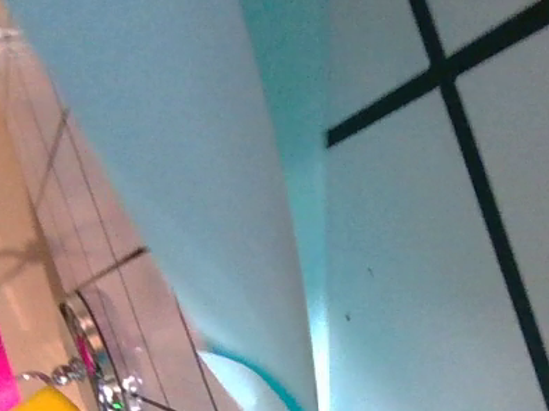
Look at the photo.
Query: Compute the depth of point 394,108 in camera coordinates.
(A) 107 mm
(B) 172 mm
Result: (A)
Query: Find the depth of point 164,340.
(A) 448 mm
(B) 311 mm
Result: (B)
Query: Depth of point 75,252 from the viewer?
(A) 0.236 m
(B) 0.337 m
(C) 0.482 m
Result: (C)
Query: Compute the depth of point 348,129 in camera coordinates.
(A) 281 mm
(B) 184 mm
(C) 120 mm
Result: (C)
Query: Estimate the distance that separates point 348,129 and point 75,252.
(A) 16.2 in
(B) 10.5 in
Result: (A)
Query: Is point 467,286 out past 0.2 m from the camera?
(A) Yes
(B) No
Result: (B)
